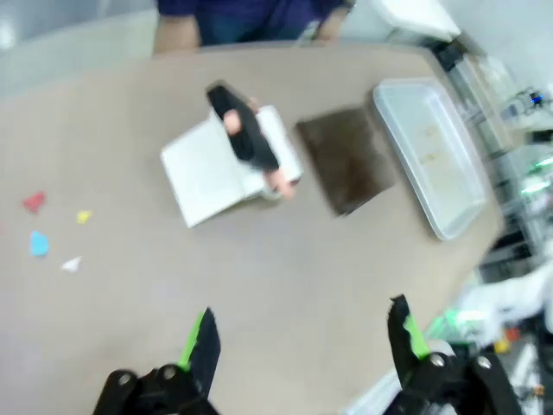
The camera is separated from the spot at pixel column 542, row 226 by 1.505 m.
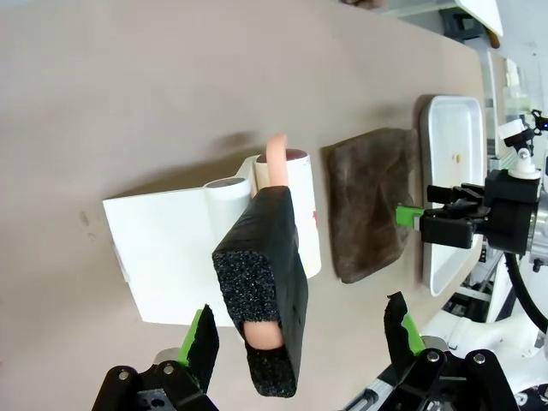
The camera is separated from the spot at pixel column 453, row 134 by 0.529 m.
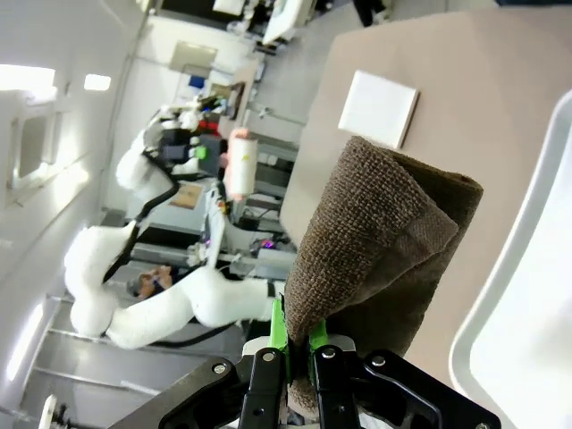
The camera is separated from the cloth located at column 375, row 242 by 0.105 m.
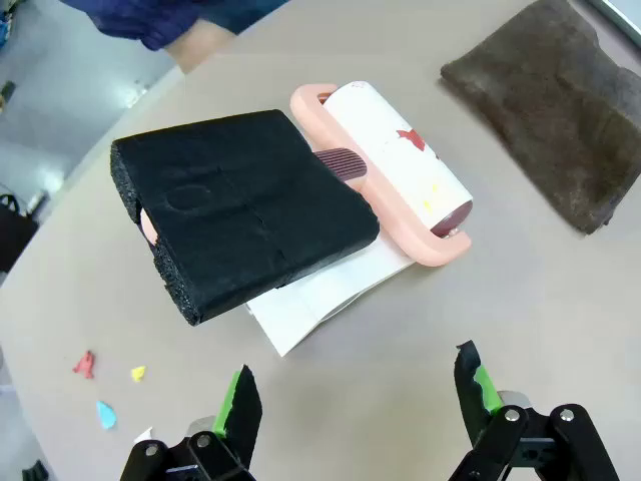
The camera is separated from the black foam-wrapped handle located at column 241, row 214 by 0.127 m.
